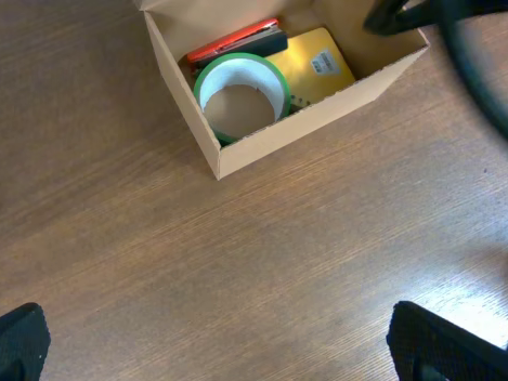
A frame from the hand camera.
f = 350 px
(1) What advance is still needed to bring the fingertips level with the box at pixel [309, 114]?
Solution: 20.9 cm or so.
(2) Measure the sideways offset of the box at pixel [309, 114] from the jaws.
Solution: Approximately 6.9 cm to the right.
